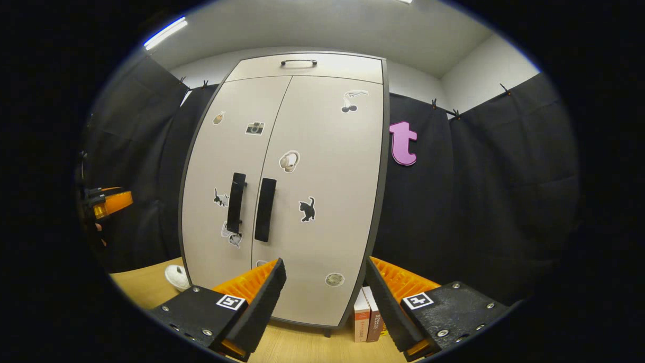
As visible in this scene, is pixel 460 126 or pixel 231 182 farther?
pixel 460 126

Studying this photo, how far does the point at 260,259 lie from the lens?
0.330 m

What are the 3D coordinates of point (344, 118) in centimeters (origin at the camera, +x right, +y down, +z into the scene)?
(5.0, -16.8, 36.9)

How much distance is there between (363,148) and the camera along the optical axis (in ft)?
1.163

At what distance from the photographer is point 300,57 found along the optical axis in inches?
16.60

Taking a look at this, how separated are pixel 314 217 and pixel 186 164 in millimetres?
406

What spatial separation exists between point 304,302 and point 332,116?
0.518 m

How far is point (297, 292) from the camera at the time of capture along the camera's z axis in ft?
1.039

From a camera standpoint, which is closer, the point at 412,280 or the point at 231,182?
the point at 412,280

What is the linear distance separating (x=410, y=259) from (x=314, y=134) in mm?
768

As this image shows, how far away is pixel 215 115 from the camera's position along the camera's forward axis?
37.9cm

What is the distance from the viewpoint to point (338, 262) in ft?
1.072

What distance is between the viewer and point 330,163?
0.357 m

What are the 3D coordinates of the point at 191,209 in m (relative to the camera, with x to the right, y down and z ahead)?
(-0.346, 0.082, 0.342)

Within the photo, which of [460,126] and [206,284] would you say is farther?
[460,126]

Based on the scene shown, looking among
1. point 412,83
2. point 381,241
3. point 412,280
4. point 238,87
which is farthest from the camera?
point 412,83

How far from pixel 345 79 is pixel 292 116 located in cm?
19.9

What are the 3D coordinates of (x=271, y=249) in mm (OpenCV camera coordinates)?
(-113, 169, 332)

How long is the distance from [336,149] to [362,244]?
0.778 feet

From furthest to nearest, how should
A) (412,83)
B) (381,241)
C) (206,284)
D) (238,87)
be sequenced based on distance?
(412,83)
(381,241)
(238,87)
(206,284)

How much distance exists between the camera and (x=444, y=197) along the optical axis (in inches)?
28.07

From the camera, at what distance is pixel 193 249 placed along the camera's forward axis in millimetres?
324

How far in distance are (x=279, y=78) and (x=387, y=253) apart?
899 mm
